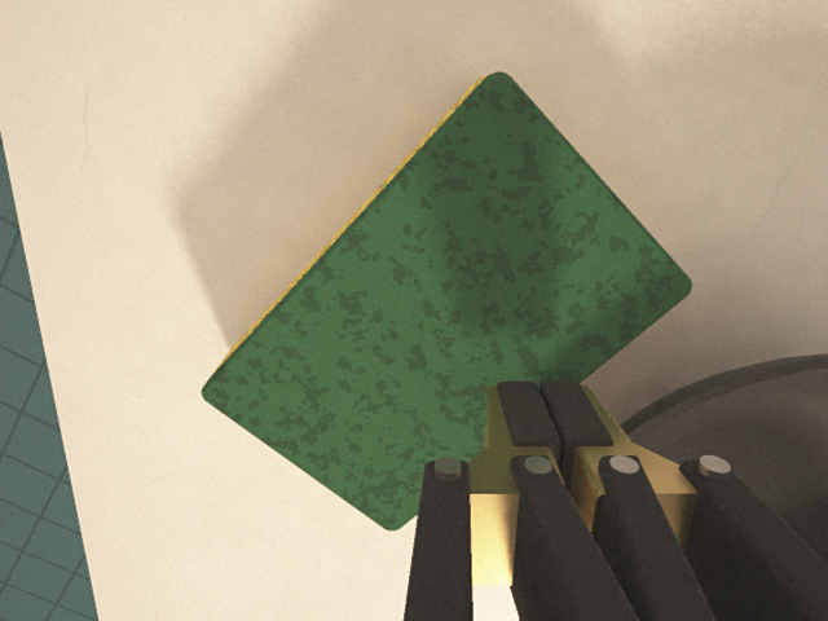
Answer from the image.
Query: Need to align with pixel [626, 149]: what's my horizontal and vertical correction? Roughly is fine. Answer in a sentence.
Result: The move is 3 centimetres right and 6 centimetres up.
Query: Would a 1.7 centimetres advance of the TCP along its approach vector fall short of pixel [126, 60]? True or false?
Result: True.
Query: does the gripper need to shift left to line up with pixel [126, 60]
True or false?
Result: True.
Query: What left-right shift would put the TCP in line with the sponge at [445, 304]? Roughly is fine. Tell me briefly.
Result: Something like 2 centimetres left.
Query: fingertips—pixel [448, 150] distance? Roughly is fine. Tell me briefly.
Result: roughly 7 centimetres
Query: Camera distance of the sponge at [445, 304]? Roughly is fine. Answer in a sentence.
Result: I'd say 12 centimetres.
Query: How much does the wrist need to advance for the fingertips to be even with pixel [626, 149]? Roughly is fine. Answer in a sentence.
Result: Pixel [626, 149] is 4 centimetres ahead.
